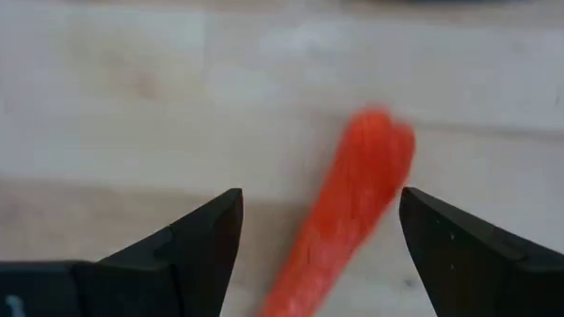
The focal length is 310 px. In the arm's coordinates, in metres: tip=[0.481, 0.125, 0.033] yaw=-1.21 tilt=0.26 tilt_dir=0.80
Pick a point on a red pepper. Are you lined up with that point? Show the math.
Red pepper: pixel (358, 204)
Where the gripper would land: (325, 181)
Offset right in the image ≈ 0.015 m
Offset up in the image ≈ -0.009 m
Image right, in the arm's axes = (cos(yaw), sin(yaw)) = (cos(-1.21), sin(-1.21)) = (0.353, -0.936)
Image up, in the arm's axes = (-sin(yaw), cos(yaw)) = (0.936, 0.353)
Move = offset right × image right + offset up × image up = 0.015 × (0.353, -0.936) + (-0.009) × (0.936, 0.353) = (-0.003, -0.017) m
New position = tip + move = (0.481, 0.125) + (-0.003, -0.017) = (0.478, 0.108) m
Distance to move = √((-0.003)² + (-0.017)²) = 0.017 m
Lined up (within 0.02 m)? 0.017 < 0.02, so yes
